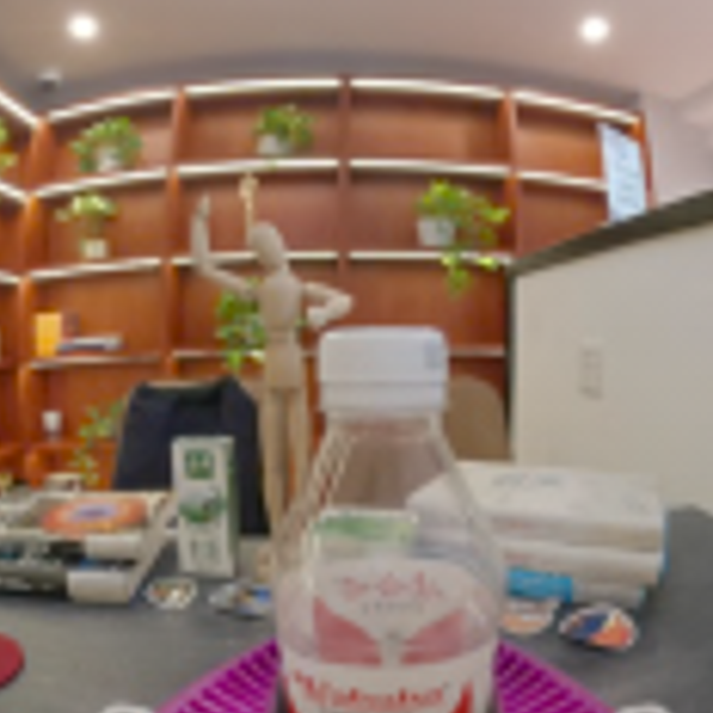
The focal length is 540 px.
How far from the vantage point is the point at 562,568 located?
1.288 ft

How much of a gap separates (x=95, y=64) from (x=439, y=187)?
179.2 cm

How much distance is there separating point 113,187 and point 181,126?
442mm

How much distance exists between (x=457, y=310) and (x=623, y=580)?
2.175 meters

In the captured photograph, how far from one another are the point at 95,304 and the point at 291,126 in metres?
1.253

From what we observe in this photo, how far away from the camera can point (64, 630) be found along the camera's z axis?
34.8 centimetres

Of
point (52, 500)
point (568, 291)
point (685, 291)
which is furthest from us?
point (568, 291)

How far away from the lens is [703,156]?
227.1cm

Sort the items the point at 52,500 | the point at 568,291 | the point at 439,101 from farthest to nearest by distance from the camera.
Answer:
the point at 439,101 → the point at 568,291 → the point at 52,500

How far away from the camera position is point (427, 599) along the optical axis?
103 mm

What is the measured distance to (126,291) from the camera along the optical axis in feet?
7.960

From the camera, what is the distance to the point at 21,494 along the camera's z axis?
556 mm

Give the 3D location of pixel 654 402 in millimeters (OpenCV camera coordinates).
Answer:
(459, 60, 738)

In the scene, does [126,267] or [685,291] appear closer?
[685,291]

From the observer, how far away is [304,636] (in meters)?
0.108

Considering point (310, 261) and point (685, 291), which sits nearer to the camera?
point (685, 291)

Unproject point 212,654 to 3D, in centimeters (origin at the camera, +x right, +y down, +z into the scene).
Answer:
(-10.8, 21.2, 33.6)

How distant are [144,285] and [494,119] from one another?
1.902 meters

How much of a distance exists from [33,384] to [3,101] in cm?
143.4

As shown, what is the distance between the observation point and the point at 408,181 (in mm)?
2470

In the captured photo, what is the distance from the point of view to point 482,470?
546 mm

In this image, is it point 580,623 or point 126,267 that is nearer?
point 580,623

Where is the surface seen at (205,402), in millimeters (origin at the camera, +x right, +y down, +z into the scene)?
(-311, 90, 1079)
